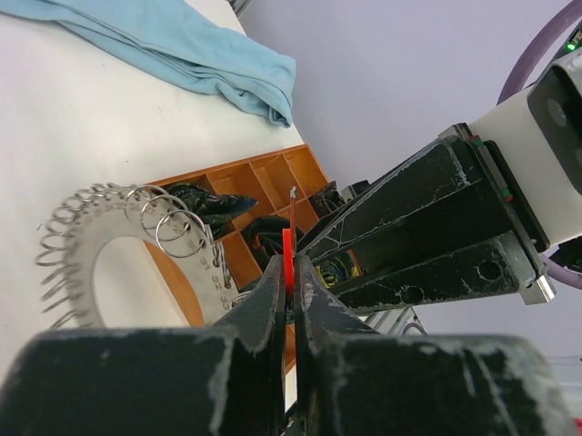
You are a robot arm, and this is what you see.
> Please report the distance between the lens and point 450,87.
61.1 cm
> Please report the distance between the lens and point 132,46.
48.3 cm
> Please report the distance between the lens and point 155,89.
50.2 cm
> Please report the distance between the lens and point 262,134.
63.7 cm
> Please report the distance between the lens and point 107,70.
45.6 cm
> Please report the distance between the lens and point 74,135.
38.9 cm
